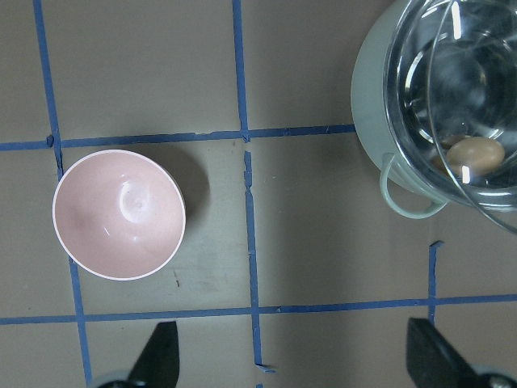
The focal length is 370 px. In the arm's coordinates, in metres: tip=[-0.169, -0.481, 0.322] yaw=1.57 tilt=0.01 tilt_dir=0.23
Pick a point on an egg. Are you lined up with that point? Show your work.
Egg: at (481, 153)
Spot straight below the gripper: (271, 209)
Offset right in the picture ≈ 0.200 m
Offset up in the picture ≈ 0.068 m
Picture right, in the arm's axes = (cos(yaw), sin(yaw)) = (cos(1.57), sin(1.57)) = (0.001, 1.000)
Picture up, in the arm's axes = (-sin(yaw), cos(yaw)) = (-1.000, 0.001)
Move = offset right · picture right + offset up · picture up = 0.200 · (0.001, 1.000) + 0.068 · (-1.000, 0.001) = (-0.068, 0.200) m
New position = tip + move = (-0.169, -0.481) + (-0.068, 0.200) = (-0.237, -0.281) m
Length of the move = √((-0.068)² + 0.200²) = 0.211 m
Lined up (within 0.02 m)? 0.211 ≥ 0.02, so no
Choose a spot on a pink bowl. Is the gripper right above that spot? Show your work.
Pink bowl: at (119, 205)
Spot straight below the gripper: (271, 209)
Offset right in the picture ≈ -0.193 m
Offset up in the picture ≈ 0.011 m
Picture right, in the arm's axes = (cos(yaw), sin(yaw)) = (cos(1.57), sin(1.57)) = (0.001, 1.000)
Picture up, in the arm's axes = (-sin(yaw), cos(yaw)) = (-1.000, 0.001)
Move = offset right · picture right + offset up · picture up = -0.193 · (0.001, 1.000) + 0.011 · (-1.000, 0.001) = (-0.011, -0.193) m
New position = tip + move = (-0.169, -0.481) + (-0.011, -0.193) = (-0.180, -0.674) m
Length of the move = √((-0.011)² + (-0.193)²) = 0.193 m
Lined up (within 0.02 m)? 0.193 ≥ 0.02, so no
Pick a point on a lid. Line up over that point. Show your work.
Lid: at (471, 74)
Spot straight below the gripper: (271, 209)
Offset right in the picture ≈ 0.224 m
Offset up in the picture ≈ 0.154 m
Picture right, in the arm's axes = (cos(yaw), sin(yaw)) = (cos(1.57), sin(1.57)) = (0.001, 1.000)
Picture up, in the arm's axes = (-sin(yaw), cos(yaw)) = (-1.000, 0.001)
Move = offset right · picture right + offset up · picture up = 0.224 · (0.001, 1.000) + 0.154 · (-1.000, 0.001) = (-0.154, 0.224) m
New position = tip + move = (-0.169, -0.481) + (-0.154, 0.224) = (-0.323, -0.257) m
Length of the move = √((-0.154)² + 0.224²) = 0.272 m
Lined up before moving (within 0.02 m)? 0.272 ≥ 0.02, so no
